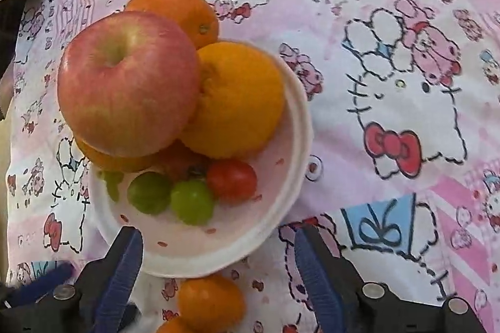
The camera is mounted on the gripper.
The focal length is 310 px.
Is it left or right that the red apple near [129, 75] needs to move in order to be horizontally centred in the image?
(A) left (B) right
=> B
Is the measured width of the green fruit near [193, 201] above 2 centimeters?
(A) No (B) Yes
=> B
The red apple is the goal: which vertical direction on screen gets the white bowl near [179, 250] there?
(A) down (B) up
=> B
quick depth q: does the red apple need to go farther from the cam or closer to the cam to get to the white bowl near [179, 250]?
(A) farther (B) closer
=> A
